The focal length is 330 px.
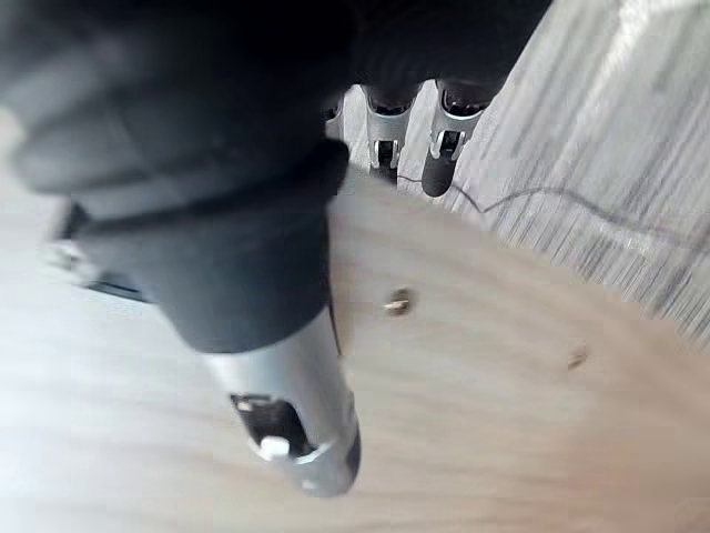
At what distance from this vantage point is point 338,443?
0.07 m

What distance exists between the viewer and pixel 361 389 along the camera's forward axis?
10.6cm

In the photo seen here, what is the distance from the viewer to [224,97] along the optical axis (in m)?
0.04

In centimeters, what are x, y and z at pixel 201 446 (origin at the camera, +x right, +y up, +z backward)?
(-4.4, -5.1, -10.2)

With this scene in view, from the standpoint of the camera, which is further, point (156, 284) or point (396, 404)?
point (396, 404)

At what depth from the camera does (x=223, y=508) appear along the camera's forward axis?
0.11m

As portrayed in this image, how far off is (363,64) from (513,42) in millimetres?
27

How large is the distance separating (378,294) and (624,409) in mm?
142

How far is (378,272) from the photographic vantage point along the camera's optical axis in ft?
0.30

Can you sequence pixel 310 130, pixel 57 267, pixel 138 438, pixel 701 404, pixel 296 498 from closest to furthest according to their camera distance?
pixel 310 130
pixel 57 267
pixel 138 438
pixel 296 498
pixel 701 404

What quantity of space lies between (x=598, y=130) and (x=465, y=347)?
3.051 ft

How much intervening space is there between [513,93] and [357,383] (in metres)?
1.20

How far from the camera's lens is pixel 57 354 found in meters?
0.08

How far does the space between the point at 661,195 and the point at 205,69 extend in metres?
0.89

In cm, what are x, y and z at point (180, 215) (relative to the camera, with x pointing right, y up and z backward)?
(-2.2, 0.9, -4.6)

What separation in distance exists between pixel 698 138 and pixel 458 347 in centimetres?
84.4

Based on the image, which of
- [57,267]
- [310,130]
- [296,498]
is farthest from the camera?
[296,498]

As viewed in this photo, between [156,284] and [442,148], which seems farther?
[442,148]

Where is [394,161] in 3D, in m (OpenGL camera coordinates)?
(0.024, 0.057, -0.162)

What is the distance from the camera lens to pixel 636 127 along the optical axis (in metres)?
0.70

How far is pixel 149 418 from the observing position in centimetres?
9.4

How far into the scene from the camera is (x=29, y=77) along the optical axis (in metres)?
0.04
